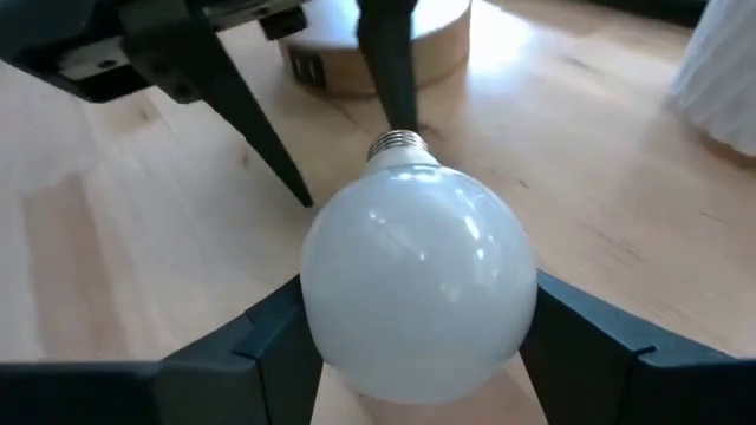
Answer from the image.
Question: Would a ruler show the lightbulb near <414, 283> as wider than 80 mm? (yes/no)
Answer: No.

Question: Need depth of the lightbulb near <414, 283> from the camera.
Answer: 7.4 cm.

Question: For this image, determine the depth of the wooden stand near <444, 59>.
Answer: 25.3 cm.

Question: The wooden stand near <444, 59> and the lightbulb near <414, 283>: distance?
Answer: 21.5 cm.

